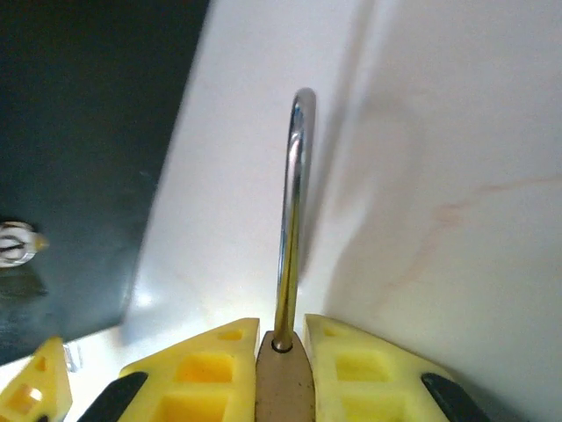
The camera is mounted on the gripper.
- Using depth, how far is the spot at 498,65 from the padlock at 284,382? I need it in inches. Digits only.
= 2.8
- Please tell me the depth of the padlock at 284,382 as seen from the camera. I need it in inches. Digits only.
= 2.8
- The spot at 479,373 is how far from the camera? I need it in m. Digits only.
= 0.064
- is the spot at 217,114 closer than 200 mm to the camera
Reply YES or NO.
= YES
